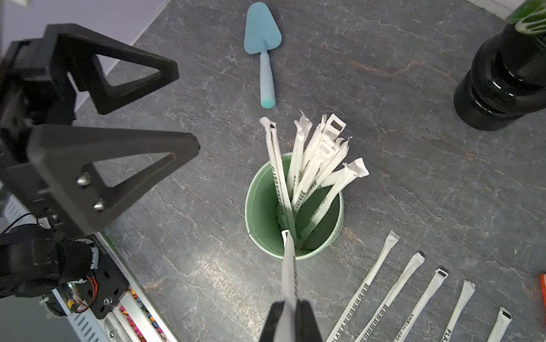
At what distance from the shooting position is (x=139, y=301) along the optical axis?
1.601ft

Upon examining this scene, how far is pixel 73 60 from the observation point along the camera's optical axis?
209 millimetres

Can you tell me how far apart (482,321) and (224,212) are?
1.297 feet

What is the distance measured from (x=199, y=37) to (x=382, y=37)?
357 millimetres

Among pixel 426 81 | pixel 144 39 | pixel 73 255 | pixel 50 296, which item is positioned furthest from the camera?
pixel 144 39

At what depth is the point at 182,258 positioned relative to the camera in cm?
47.3

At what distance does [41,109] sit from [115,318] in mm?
424

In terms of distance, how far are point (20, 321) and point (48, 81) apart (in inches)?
22.27

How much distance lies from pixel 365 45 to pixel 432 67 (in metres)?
0.115

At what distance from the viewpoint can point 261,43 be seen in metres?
0.509

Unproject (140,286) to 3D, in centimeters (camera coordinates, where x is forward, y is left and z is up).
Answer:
(48.8, 22.6, -18.5)

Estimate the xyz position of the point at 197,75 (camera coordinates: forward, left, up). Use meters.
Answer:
(0.541, 0.147, 0.175)

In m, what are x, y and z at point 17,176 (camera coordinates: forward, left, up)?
(0.146, 0.129, -0.003)

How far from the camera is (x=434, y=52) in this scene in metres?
0.435

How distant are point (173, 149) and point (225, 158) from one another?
12.55 inches

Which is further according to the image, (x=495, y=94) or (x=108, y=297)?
(x=108, y=297)

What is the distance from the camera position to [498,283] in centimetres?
35.4

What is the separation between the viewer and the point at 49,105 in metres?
0.178

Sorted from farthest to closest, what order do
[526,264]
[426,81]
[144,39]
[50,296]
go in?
[144,39], [50,296], [426,81], [526,264]

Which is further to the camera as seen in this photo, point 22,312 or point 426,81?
point 22,312

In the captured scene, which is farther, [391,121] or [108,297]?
[108,297]

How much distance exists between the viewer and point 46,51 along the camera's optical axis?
18.2cm

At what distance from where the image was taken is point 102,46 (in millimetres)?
211
